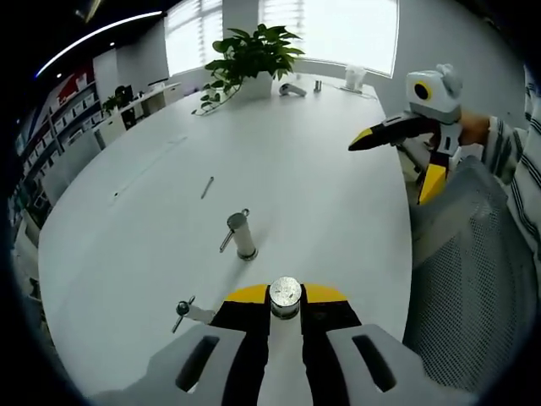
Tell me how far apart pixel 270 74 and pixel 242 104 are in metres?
0.165

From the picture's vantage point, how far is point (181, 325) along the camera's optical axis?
0.146m

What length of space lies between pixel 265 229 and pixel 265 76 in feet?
2.159

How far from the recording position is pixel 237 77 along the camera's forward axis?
1.794 feet

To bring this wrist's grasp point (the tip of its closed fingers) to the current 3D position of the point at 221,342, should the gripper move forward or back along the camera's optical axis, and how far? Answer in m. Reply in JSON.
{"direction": "back", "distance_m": 0.066}

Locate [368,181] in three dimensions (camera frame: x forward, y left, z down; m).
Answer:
(0.305, -0.160, -0.048)

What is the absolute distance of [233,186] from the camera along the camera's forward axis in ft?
0.961

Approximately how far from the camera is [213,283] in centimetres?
18.5

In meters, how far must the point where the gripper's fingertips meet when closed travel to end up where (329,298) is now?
0.038

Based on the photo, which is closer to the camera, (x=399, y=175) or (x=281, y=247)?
(x=281, y=247)

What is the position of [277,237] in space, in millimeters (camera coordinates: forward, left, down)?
(230, 6, 39)

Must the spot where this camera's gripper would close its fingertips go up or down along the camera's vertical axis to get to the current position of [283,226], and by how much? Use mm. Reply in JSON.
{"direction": "up", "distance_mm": 33}

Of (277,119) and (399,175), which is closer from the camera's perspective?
(399,175)

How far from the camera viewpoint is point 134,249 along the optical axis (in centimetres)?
20.4

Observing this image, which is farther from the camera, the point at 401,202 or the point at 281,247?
the point at 401,202

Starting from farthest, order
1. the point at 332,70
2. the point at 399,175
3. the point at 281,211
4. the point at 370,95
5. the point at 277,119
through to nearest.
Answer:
the point at 332,70 > the point at 370,95 > the point at 277,119 > the point at 399,175 > the point at 281,211

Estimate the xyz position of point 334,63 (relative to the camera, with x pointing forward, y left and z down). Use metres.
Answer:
(1.580, -0.625, -1.729)

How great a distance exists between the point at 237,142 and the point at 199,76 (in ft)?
10.489

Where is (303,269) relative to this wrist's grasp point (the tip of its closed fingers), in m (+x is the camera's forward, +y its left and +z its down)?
(0.084, -0.021, 0.014)

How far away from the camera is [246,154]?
1.181 feet

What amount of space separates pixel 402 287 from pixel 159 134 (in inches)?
30.13

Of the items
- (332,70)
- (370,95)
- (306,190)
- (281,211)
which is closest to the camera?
(281,211)

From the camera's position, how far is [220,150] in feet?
1.224

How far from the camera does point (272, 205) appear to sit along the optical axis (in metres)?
0.265

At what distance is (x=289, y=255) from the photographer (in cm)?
21.2

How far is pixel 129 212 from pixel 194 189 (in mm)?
151

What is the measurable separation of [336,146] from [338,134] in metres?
0.077
